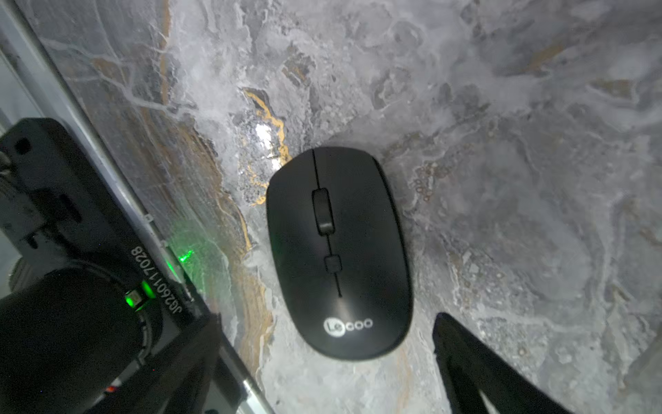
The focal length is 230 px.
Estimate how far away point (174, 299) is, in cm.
14.0
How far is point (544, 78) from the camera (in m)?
0.09
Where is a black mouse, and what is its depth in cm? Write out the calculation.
Location: (332, 214)
Edge pixels: (317, 148), (361, 359)
Apparent size = sqrt((361 - 317)**2 + (359 - 148)**2) = 216 px
True size ~ 8.5 cm
Distance = focal length * true size / apparent size = 230 * 8.5 / 216 = 9.1 cm
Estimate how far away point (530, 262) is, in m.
0.11
